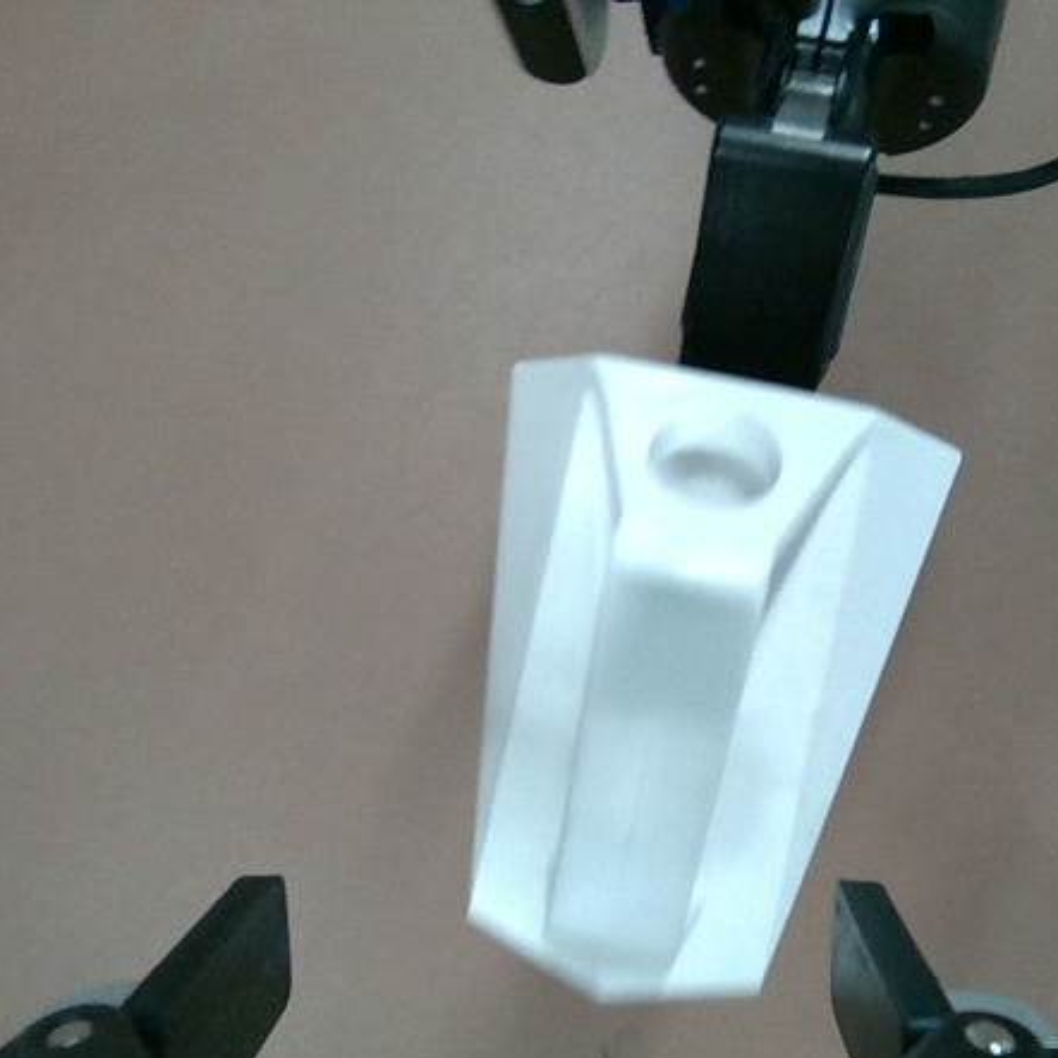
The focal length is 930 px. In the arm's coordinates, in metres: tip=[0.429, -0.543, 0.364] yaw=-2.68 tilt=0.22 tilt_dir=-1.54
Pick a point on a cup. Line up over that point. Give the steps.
Cup: at (695, 721)
Going straight down, the gripper lands at: (554, 885)
Offset right in the picture ≈ 0.029 m
Offset up in the picture ≈ 0.037 m
Picture right, in the arm's axes = (cos(yaw), sin(yaw)) = (cos(-2.68), sin(-2.68)) = (-0.895, -0.445)
Picture up, in the arm's axes = (-sin(yaw), cos(yaw)) = (0.445, -0.895)
Move = offset right × picture right + offset up × picture up = 0.029 × (-0.895, -0.445) + 0.037 × (0.445, -0.895) = (-0.009, -0.046) m
New position = tip + move = (0.429, -0.543) + (-0.009, -0.046) = (0.420, -0.589) m
Length of the move = √((-0.009)² + (-0.046)²) = 0.047 m
Lined up before moving (within 0.02 m)? 0.047 ≥ 0.02, so no
